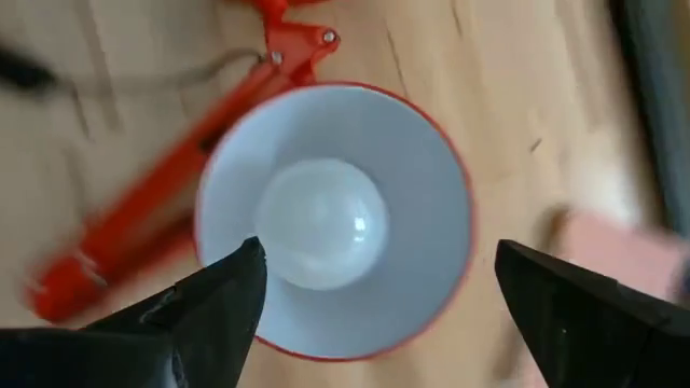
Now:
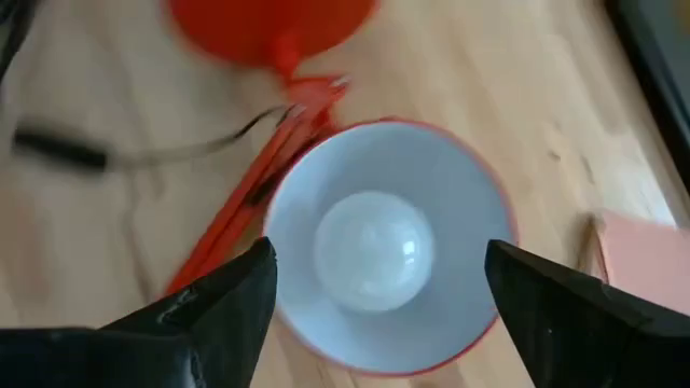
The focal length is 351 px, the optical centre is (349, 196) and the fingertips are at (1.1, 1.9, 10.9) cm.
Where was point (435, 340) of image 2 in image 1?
[380, 323]
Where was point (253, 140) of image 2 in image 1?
[223, 81]
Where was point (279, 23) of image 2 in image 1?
out of view
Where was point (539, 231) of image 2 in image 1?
[508, 221]
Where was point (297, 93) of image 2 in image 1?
[279, 38]
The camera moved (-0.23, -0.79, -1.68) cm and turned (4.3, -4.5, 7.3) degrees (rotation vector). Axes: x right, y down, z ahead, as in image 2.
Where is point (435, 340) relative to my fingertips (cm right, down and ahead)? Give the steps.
Same point in image 1: (380, 323)
Lens distortion: small
Without the rotation = (380, 323) rotated by (-4.3, 4.5, -7.3) degrees = (428, 348)
Parallax in y = 348 - 340 = 8 px, too small to triangulate
Depth ≈ 17.2 cm
Right of the camera = (x - centre x) * depth / focal length = (435 - 349) * 17.2 / 351 = 4.2 cm
Down from the camera = (y - centre y) * depth / focal length = (340 - 196) * 17.2 / 351 = 7.1 cm
Offset = (right, down, depth) - fingertips = (4.2, 7.1, 17.2) - (1.1, 1.9, 10.9) = (3.1, 5.2, 6.3) cm
Between the fingers? no
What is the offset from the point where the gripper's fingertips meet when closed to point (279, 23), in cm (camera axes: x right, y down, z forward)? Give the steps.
Same point in image 1: out of view, so can't triangulate
Depth ≈ 23.3 cm
Right of the camera = (x - centre x) * depth / focal length = (279 - 349) * 23.3 / 351 = -4.6 cm
Down from the camera = (y - centre y) * depth / focal length = (23 - 196) * 23.3 / 351 = -11.5 cm
Offset = (right, down, depth) - fingertips = (-4.6, -11.5, 23.3) - (1.1, 1.9, 10.9) = (-5.7, -13.4, 12.4) cm
Between the fingers? no
